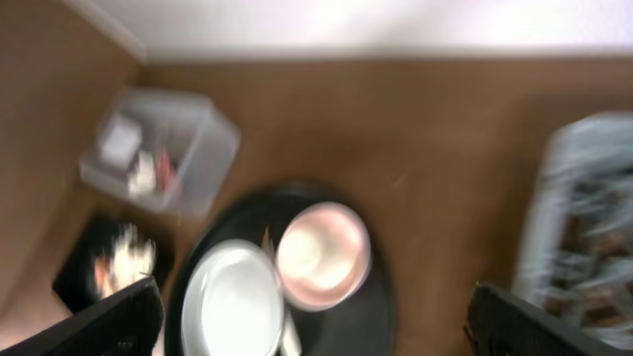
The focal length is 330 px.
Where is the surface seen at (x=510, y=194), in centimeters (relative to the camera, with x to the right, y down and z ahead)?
(22.4, 1.9, 37.4)

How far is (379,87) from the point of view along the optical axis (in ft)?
1.71

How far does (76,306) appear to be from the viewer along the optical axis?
64.1 centimetres

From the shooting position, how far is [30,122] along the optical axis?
0.75m

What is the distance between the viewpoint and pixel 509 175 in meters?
0.38

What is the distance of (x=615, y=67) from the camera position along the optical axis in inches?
14.74

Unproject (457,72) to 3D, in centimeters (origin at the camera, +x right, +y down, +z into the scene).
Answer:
(20.3, -15.1, 46.6)

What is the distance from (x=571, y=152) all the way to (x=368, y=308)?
26.7cm

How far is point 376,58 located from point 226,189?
0.35 meters

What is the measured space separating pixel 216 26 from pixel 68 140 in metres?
0.50

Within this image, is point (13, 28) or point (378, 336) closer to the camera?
point (378, 336)

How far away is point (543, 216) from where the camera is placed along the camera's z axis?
0.27 m

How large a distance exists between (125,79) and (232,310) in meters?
0.77

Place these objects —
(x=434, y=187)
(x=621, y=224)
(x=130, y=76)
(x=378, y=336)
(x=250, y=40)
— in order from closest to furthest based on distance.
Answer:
(x=621, y=224) → (x=378, y=336) → (x=434, y=187) → (x=250, y=40) → (x=130, y=76)

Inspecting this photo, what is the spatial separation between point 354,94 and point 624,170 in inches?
13.87

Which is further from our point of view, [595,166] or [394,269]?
[394,269]

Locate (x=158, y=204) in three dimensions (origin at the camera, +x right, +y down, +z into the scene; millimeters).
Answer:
(-321, 54, 658)

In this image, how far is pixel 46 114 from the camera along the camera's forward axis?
76.9 cm

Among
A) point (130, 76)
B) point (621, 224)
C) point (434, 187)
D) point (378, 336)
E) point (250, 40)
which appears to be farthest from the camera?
point (130, 76)

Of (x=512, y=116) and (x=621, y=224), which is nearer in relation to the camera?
(x=621, y=224)

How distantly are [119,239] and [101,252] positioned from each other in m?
0.06

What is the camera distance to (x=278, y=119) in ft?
1.97

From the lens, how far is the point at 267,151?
0.58m
